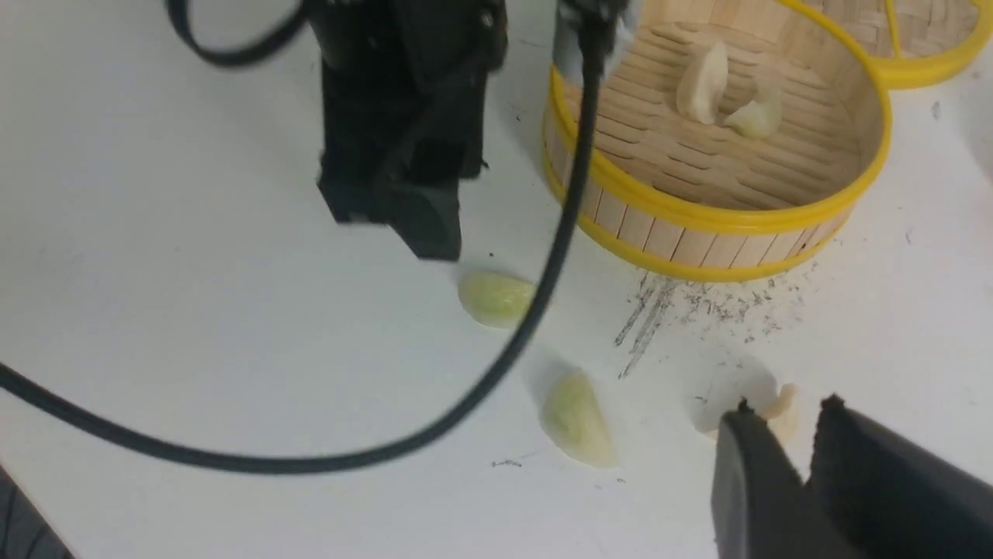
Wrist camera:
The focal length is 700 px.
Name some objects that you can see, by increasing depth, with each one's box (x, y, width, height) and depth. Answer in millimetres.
1. pale green vegetable piece: [541, 370, 78, 99]; 385 mm
2. pale green vegetable piece: [458, 272, 77, 56]; 429 mm
3. round bamboo steamer basket: [543, 0, 348, 282]; 465 mm
4. pale green vegetable piece: [725, 86, 57, 53]; 479 mm

